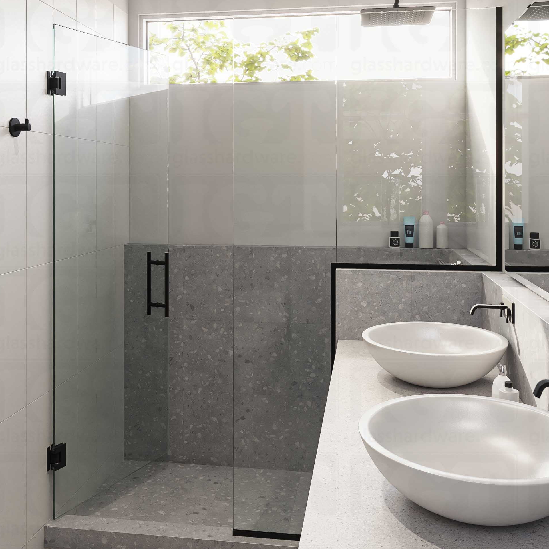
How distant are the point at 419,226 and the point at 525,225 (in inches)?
19.0

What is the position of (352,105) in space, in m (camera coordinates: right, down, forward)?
(0.31, -0.68, 2.12)

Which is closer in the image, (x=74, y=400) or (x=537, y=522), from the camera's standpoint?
(x=537, y=522)

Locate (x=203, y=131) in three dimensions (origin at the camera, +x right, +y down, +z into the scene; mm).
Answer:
(-394, -794, 2901)

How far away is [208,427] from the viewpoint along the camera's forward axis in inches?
116

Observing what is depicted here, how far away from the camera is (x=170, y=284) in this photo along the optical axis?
2.93 meters

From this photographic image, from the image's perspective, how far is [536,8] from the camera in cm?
158

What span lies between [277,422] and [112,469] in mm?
951

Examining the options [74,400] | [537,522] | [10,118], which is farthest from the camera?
[74,400]

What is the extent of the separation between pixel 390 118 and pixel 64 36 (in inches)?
54.9

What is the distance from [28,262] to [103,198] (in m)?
0.55

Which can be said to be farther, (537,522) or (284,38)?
(284,38)

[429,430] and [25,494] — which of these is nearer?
[429,430]

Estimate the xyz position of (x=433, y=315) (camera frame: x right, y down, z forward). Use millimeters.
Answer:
(640, 164, 2116)

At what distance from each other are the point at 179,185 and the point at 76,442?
1.43 metres

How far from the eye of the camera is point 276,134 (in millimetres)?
2119

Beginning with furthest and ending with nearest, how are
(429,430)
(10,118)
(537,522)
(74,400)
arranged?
(74,400)
(10,118)
(429,430)
(537,522)

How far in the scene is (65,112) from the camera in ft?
7.29

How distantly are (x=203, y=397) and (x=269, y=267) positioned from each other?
1.11m

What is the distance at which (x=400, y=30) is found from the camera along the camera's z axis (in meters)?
2.11

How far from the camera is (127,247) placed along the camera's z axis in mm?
2593

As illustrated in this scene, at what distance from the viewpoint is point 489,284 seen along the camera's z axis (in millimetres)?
2006

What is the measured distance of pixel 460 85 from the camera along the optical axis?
211cm
